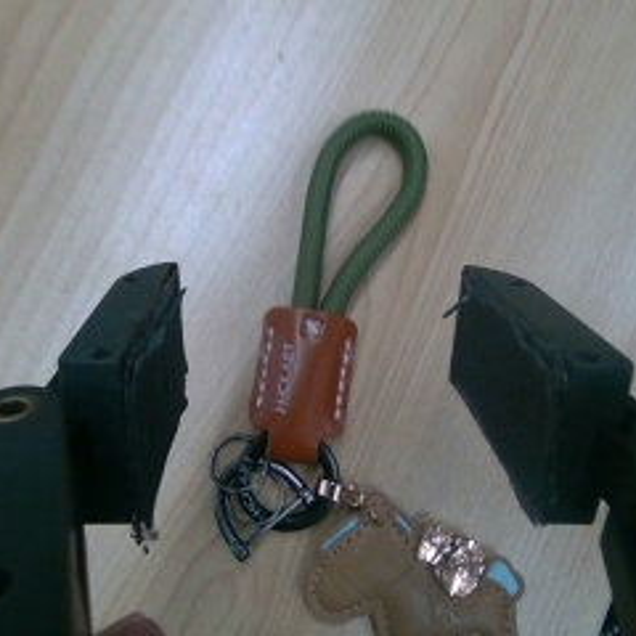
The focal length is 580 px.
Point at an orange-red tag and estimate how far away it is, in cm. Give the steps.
Pixel: (308, 337)
Opposite edges: (290, 459), (311, 312)
Apparent span = sqrt((311 - 290)**2 + (459 - 312)**2) = 148 px
True span ~ 4.0 cm
Depth = focal length * true span / apparent span = 580 * 4.0 / 148 = 15.7 cm
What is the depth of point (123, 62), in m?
0.177
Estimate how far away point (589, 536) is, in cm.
16.2
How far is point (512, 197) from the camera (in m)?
0.176
